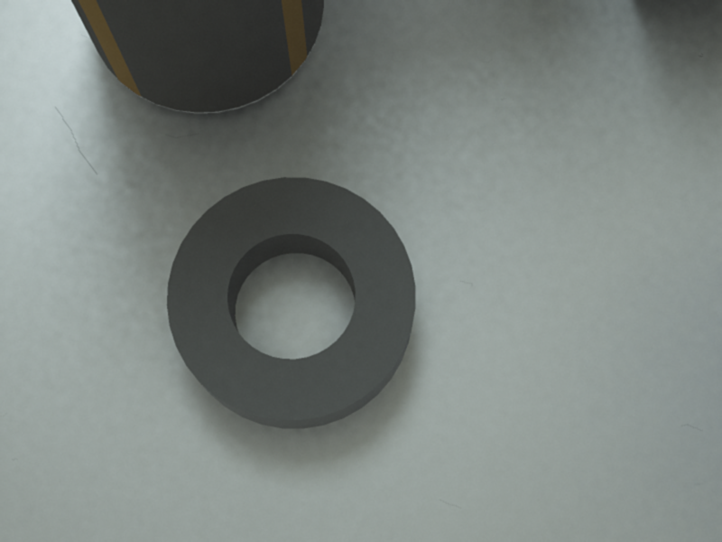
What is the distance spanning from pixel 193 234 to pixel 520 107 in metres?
0.098

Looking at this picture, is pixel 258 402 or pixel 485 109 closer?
pixel 258 402

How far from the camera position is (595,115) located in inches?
12.62

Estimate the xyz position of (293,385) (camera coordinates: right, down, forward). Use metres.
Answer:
(-0.016, 0.028, 0.283)

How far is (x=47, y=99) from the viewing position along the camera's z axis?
32.2 centimetres

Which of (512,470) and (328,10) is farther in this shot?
(328,10)

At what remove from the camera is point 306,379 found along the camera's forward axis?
0.284 meters

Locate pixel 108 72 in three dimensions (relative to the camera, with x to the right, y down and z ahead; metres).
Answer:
(-0.071, -0.055, 0.324)

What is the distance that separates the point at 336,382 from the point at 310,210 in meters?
0.045

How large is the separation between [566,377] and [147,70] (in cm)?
13.4

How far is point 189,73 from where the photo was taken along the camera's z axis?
11.42 inches

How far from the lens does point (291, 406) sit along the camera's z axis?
0.282m

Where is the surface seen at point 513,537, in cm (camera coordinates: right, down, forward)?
(3.9, 6.8, 29.3)

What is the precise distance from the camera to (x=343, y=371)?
0.284 meters

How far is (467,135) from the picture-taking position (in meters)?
0.319

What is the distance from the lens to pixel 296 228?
293 mm

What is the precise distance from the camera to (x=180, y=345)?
28.6 centimetres

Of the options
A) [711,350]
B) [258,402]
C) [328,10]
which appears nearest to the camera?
[258,402]

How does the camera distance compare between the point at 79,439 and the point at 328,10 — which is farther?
the point at 328,10

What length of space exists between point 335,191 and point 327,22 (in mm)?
60

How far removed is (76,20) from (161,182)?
0.180 ft

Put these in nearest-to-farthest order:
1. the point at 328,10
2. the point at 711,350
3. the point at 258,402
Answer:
the point at 258,402 → the point at 711,350 → the point at 328,10
